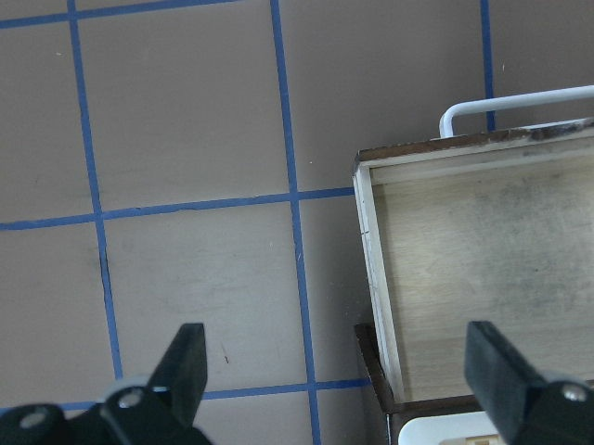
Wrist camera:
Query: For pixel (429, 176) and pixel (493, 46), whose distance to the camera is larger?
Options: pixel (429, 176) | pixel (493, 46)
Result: pixel (493, 46)
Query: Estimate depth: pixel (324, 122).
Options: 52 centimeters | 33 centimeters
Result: 52 centimeters
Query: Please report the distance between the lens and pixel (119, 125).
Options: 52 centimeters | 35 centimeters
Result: 52 centimeters
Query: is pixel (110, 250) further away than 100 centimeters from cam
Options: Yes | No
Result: No
